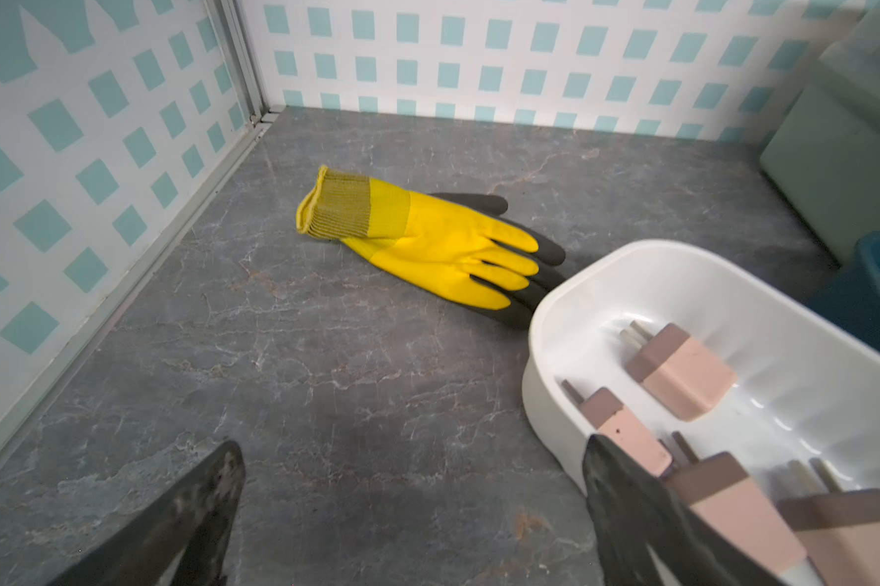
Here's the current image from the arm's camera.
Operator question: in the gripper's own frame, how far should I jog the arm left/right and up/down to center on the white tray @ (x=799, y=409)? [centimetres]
Move 24.4 cm right and 7.2 cm down.
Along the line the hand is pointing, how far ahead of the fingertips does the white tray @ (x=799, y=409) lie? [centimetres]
Approximately 8.8 cm.
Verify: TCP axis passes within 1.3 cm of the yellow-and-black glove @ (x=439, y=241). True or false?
False
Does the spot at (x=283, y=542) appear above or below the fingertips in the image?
The spot at (x=283, y=542) appears below the fingertips in the image.
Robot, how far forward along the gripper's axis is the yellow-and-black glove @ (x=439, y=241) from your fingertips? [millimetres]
About 208 mm.
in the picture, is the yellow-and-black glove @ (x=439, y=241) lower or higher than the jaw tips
The yellow-and-black glove @ (x=439, y=241) is higher in the picture.
